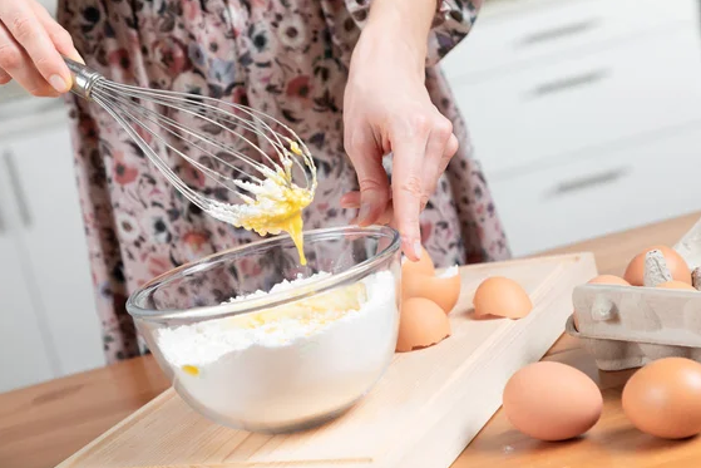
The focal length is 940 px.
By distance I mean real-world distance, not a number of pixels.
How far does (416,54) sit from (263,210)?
246 millimetres

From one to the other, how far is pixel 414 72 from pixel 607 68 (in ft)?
6.79

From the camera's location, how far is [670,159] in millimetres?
2928

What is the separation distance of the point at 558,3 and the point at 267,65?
1735mm

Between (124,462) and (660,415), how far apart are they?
1.39 feet

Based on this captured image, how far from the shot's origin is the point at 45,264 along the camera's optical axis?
2702 millimetres

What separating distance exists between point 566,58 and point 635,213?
1.75ft

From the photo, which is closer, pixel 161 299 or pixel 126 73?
pixel 161 299

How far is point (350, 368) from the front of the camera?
27.9 inches

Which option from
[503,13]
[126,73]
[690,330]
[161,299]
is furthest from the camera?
[503,13]

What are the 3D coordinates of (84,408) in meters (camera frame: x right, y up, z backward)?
(-0.29, -0.19, -1.02)

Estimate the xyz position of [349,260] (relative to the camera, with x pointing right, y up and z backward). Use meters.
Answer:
(0.00, -0.02, -0.85)

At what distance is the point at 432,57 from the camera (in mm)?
1156

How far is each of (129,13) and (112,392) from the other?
49cm

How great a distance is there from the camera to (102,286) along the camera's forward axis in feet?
4.31

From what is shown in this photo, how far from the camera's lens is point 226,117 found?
1203 mm

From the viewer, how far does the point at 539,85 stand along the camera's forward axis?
9.13 ft

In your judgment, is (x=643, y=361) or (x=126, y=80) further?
(x=126, y=80)

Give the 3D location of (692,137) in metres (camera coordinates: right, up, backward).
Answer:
(1.06, 0.30, -2.93)

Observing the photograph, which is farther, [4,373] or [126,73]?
[4,373]

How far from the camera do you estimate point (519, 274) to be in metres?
1.04

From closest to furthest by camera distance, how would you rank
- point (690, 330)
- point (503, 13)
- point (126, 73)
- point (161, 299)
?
1. point (690, 330)
2. point (161, 299)
3. point (126, 73)
4. point (503, 13)

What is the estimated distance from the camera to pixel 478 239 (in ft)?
4.34
